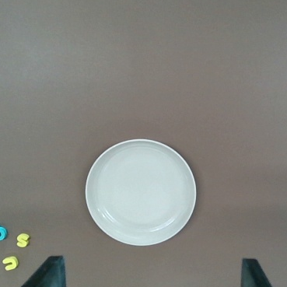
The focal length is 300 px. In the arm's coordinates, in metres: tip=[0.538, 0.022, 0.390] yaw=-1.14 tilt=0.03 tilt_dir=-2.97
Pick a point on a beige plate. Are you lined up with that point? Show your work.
Beige plate: at (141, 193)
Spot straight below the gripper: (169, 157)
Offset right in the picture ≈ -0.053 m
Offset up in the picture ≈ -0.067 m
Picture right, in the arm's axes = (cos(yaw), sin(yaw)) = (cos(-1.14), sin(-1.14)) = (0.418, -0.909)
Picture up, in the arm's axes = (-sin(yaw), cos(yaw)) = (0.909, 0.418)
Move = offset right × picture right + offset up × picture up = -0.053 × (0.418, -0.909) + (-0.067) × (0.909, 0.418) = (-0.083, 0.020) m
New position = tip + move = (0.538, 0.022) + (-0.083, 0.020) = (0.455, 0.042) m
Distance to move = √((-0.083)² + 0.020²) = 0.085 m
Lined up (within 0.02 m)? 0.085 ≥ 0.02, so no
